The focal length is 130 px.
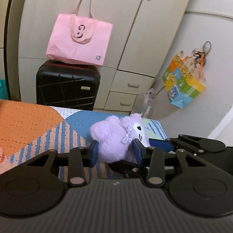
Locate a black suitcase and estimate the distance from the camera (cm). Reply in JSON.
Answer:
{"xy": [68, 84], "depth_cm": 63.1}

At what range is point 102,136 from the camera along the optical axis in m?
0.137

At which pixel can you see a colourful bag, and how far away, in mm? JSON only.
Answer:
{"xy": [182, 82], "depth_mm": 613}

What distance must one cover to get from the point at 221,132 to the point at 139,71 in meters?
0.704

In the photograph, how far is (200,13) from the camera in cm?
55.6

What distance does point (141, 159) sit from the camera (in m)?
0.103

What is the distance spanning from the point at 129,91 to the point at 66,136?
35.86 inches

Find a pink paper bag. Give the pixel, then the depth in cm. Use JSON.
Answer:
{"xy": [79, 39], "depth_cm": 58.5}

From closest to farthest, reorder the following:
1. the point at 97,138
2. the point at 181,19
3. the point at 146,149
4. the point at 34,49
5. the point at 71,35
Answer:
1. the point at 146,149
2. the point at 97,138
3. the point at 71,35
4. the point at 34,49
5. the point at 181,19

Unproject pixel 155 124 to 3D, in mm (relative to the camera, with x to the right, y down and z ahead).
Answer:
(92, 20, 302)

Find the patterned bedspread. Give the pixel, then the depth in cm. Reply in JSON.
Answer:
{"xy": [29, 129], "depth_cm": 17.9}

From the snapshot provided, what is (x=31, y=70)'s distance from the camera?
0.717m

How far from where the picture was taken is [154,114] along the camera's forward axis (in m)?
1.024

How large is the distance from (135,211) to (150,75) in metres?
1.050

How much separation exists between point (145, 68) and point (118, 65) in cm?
20.9

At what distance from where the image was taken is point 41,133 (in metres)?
0.184

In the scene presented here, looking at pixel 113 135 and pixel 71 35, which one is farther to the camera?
pixel 71 35

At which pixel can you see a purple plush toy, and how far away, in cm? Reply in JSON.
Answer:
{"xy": [114, 141], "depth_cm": 13.6}

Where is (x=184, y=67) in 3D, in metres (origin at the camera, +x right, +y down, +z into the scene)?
(0.364, -0.254, 0.609)

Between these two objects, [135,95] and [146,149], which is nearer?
[146,149]

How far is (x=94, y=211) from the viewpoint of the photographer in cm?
4.3

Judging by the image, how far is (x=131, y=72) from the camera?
3.078 ft
